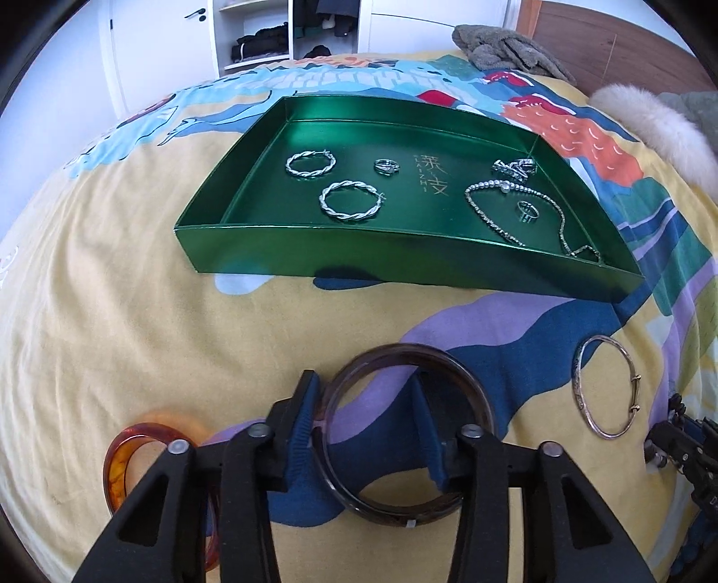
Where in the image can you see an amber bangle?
(134, 466)

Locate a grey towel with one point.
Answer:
(507, 50)

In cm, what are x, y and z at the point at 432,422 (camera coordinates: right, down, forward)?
(2.2, 3.8, 8.2)

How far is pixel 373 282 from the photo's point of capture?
0.14 m

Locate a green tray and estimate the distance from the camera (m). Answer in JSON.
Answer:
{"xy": [287, 251], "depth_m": 0.124}

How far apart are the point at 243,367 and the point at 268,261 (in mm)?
53

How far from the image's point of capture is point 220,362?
0.11 m

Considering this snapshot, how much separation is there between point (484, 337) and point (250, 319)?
114mm

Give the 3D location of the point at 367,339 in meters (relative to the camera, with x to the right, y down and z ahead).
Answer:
(0.001, 0.015, 0.123)

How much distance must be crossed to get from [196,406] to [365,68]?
0.67 metres

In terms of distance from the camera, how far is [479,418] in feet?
0.34

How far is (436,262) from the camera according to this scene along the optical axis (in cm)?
12.8

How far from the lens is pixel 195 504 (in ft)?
0.16

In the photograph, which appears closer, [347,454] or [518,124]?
[347,454]

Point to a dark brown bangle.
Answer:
(410, 432)

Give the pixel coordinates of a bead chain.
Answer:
[516, 211]

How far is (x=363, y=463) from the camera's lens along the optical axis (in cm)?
9.6

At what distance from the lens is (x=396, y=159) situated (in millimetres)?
207

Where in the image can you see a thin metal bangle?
[605, 388]

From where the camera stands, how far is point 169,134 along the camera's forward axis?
252 millimetres

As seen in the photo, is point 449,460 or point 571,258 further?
point 571,258

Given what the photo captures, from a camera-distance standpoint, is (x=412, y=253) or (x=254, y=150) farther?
(x=254, y=150)

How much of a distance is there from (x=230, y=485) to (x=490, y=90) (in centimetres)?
68.6
